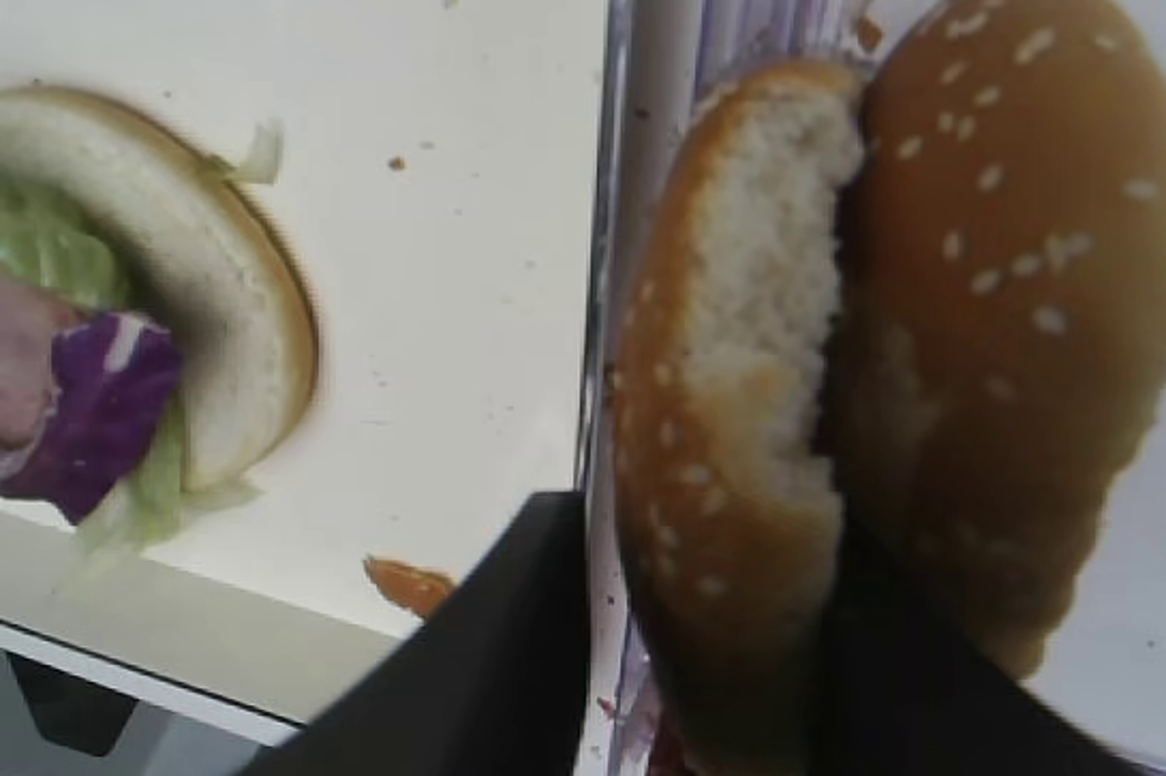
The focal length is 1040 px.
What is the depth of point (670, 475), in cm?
9.3
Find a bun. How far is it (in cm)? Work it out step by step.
Position in the image: (202, 255)
Endpoints: (70, 91), (276, 441)
Span in the image = sqrt((276 - 70)^2 + (441 - 91)^2) = 406 px
Actual span: about 7.9 cm
Depth = focal length * actual span / span in the image = 1040 * 7.9 / 406 = 20.2 cm
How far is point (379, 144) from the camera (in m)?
0.192
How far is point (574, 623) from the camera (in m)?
0.108
